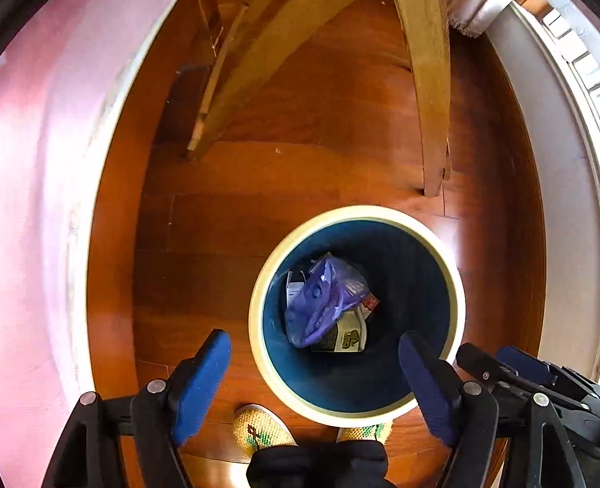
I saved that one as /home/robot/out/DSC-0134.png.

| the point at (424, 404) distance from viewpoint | 0.069 metres |
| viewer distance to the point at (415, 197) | 0.529 metres |
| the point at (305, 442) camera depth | 0.458 metres |
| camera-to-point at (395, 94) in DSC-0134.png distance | 0.555 metres |
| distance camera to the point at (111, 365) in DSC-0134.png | 0.252 metres |
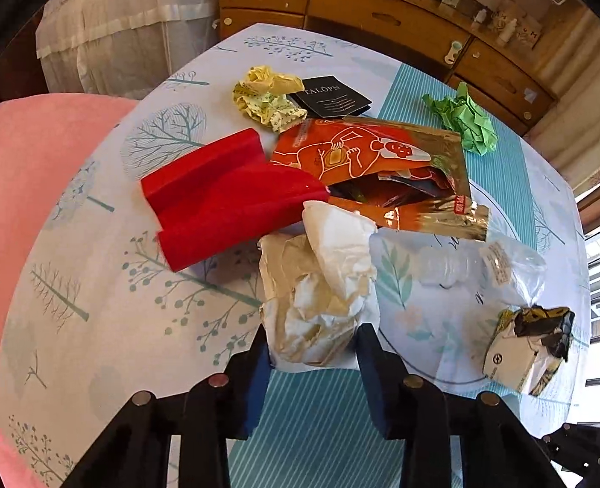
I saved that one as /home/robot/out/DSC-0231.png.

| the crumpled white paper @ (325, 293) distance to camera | 0.105 metres |
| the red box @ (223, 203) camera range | 0.141 metres |
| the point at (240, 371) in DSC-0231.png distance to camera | 0.081 metres |
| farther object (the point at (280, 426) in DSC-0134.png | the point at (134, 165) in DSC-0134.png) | The point at (280, 426) in DSC-0134.png |
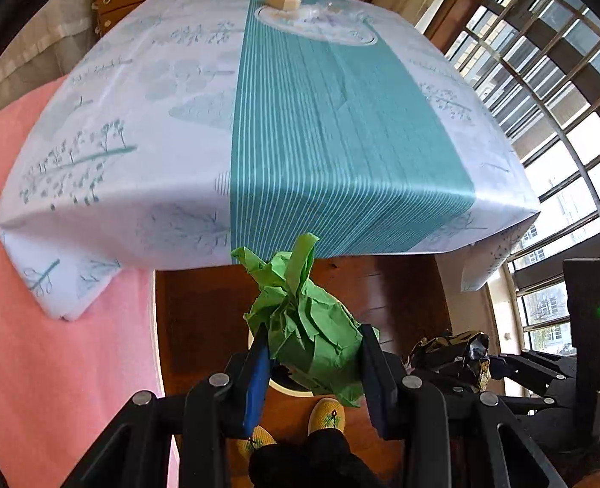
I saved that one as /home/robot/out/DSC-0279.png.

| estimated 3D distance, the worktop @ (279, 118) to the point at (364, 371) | 0.191 metres |
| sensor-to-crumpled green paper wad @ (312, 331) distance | 0.100 metres |
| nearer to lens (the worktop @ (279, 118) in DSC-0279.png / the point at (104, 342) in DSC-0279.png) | The worktop @ (279, 118) in DSC-0279.png |
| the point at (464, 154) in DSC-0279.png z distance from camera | 0.245 metres |
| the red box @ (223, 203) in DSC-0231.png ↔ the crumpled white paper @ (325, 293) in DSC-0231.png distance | 0.077 metres |
